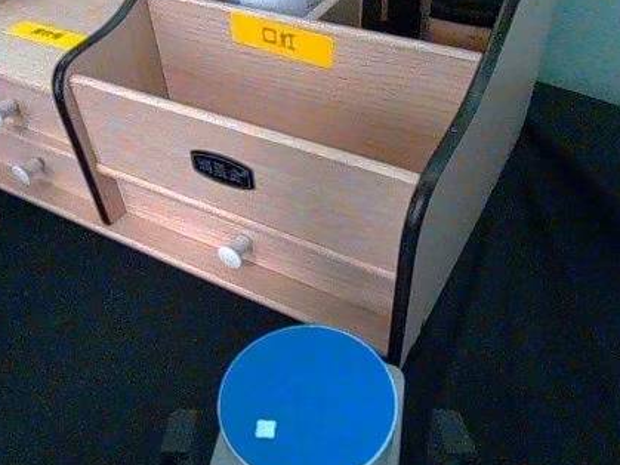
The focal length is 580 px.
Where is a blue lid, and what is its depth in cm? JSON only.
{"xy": [318, 376], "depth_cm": 15.6}
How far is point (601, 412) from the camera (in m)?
0.222
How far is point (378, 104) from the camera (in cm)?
24.5
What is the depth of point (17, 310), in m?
0.280
